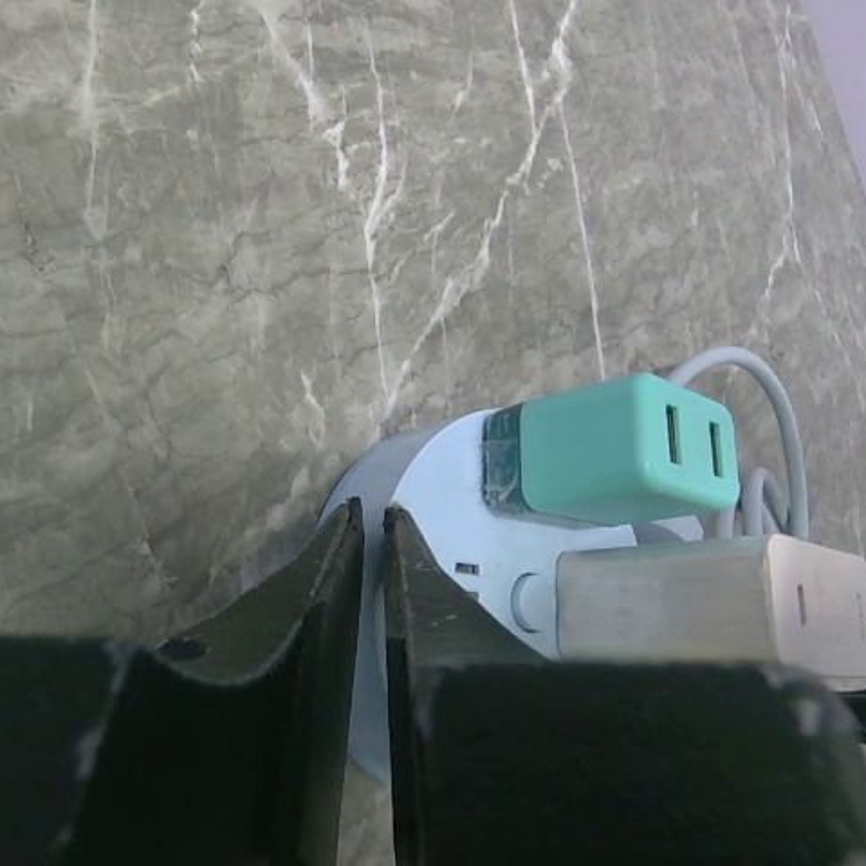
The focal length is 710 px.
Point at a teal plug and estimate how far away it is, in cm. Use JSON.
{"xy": [632, 450], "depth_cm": 14.0}
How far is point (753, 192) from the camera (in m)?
0.393
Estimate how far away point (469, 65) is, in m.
0.250
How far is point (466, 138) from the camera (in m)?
0.241
